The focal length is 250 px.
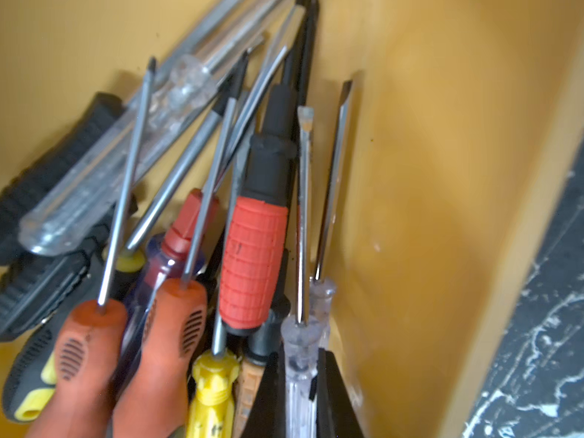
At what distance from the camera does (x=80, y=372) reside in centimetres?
8.0

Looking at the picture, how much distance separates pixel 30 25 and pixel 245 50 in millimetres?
67

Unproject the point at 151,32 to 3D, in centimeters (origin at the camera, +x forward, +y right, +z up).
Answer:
(8.6, -4.6, 5.8)

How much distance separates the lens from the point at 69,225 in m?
0.082

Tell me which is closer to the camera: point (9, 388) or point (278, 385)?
point (278, 385)

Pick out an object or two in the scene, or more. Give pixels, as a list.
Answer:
- slim flat-blade screwdriver (301,335)

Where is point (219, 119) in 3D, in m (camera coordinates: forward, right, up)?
(0.085, -0.024, 0.031)

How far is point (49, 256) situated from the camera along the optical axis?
0.271 ft

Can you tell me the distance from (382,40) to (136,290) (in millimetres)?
114

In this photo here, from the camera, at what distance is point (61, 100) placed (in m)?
0.088

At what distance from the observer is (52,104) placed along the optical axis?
88 millimetres

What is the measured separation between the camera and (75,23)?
84 mm

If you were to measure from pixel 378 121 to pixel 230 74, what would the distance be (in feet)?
0.166

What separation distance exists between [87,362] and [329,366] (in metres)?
0.076

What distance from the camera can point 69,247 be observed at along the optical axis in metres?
0.083

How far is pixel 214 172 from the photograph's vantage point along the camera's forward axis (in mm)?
84
